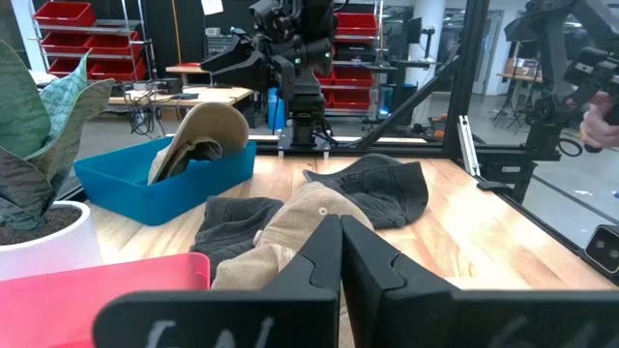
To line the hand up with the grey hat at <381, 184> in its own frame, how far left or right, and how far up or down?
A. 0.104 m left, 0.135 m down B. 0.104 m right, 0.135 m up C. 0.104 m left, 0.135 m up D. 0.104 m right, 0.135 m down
D. 0.104 m right, 0.135 m down
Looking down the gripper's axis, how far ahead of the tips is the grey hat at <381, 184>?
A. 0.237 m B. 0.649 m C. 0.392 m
C. 0.392 m
